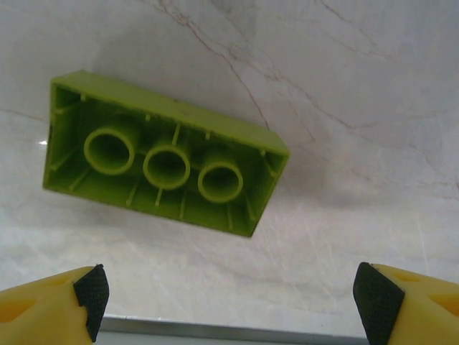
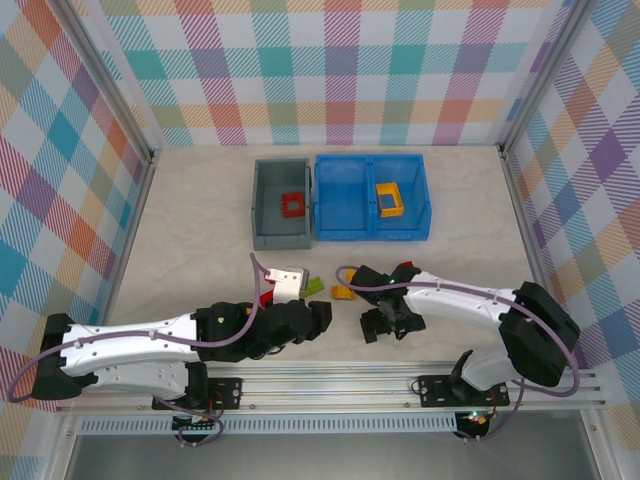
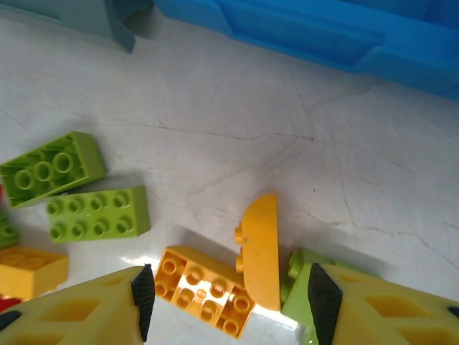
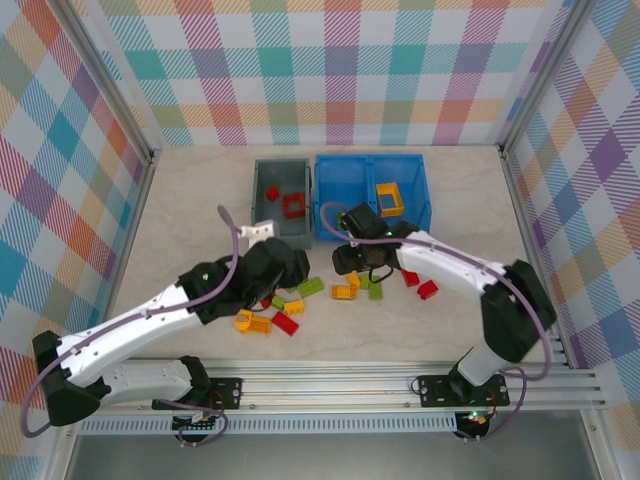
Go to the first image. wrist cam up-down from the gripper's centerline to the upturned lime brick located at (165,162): Up 3.6 cm.
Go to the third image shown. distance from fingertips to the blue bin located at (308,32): 11.1 cm.
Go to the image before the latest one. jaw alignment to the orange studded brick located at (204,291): Left 1.5 cm / down 6.7 cm.
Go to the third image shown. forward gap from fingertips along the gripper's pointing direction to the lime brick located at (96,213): 8.3 cm.
